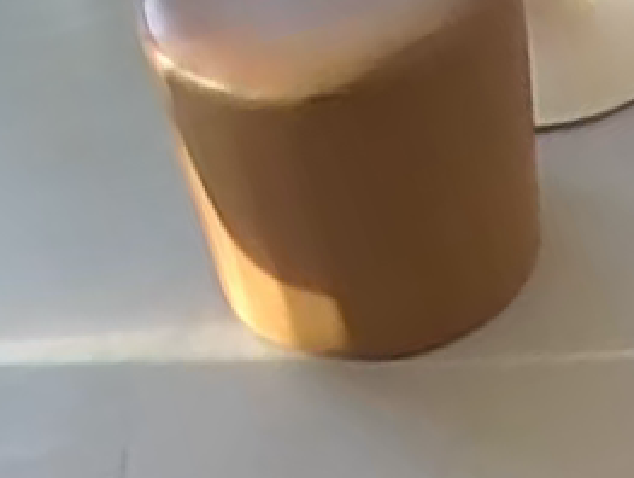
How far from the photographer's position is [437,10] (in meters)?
1.499

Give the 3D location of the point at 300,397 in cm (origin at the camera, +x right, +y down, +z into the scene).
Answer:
(-1.8, 17.1, 157.4)

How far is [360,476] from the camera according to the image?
4.917 ft

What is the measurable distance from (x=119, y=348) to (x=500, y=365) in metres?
0.431

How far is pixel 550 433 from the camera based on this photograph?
1.518 m

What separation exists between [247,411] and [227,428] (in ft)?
0.089

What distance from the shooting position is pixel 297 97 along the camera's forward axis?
1449 mm

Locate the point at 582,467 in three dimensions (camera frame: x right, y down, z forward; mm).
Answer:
(278, 239, 1496)

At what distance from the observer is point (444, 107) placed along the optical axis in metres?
1.641

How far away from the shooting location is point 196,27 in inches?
57.52

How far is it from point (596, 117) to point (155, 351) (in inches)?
26.70

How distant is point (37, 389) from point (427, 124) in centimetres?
52.6

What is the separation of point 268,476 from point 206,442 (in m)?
0.083

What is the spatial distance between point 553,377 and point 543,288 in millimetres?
139

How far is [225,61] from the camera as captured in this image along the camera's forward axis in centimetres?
142.9

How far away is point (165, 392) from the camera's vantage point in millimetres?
1601

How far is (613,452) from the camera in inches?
59.04

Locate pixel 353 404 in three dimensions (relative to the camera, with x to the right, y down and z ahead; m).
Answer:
(0.039, 0.179, 1.566)
